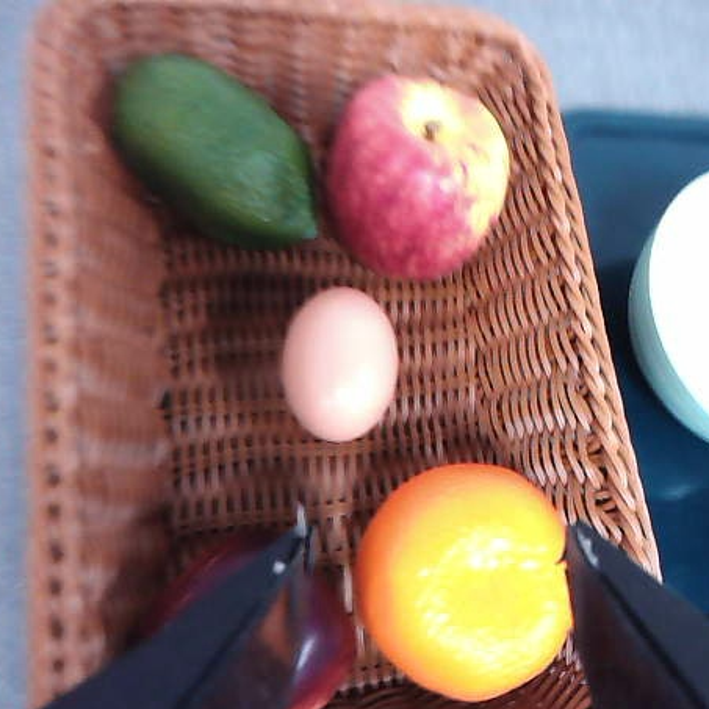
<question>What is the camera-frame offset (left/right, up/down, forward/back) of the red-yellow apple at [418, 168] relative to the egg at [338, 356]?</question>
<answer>0.029 m right, then 0.066 m up, then 0.005 m back</answer>
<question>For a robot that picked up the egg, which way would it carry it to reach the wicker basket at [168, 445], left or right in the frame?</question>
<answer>left</answer>
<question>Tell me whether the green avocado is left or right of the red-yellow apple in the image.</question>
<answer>left</answer>
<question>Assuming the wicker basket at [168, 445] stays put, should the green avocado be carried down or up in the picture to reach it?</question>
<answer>down</answer>
